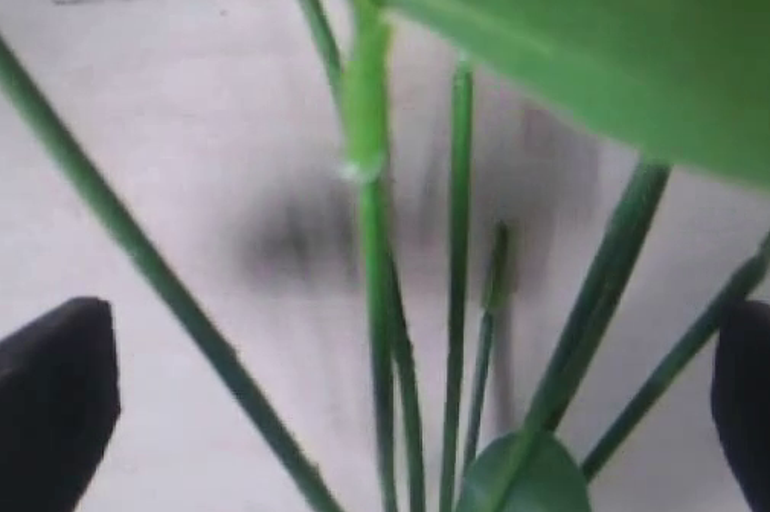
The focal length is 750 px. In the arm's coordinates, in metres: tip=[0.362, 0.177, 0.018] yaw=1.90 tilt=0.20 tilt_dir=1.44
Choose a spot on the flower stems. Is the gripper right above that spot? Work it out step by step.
Flower stems: pixel (374, 198)
Where the gripper would land: (388, 232)
Error right in the picture ~ -0.003 m
Error up in the picture ~ 0.007 m
Picture right, in the arm's axes = (cos(yaw), sin(yaw)) = (cos(1.90), sin(1.90)) = (-0.323, 0.946)
Picture up, in the arm's axes = (-sin(yaw), cos(yaw)) = (-0.946, -0.323)
Move = error right * picture right + error up * picture up = -0.003 * (-0.323, 0.946) + 0.007 * (-0.946, -0.323) = (-0.006, -0.005) m
New position = tip + move = (0.362, 0.177) + (-0.006, -0.005) = (0.356, 0.172) m
Length of the move = sqrt((-0.006)**2 + (-0.005)**2) = 0.008 m
Lined up (within 0.02 m)? 0.008 < 0.02, so yes
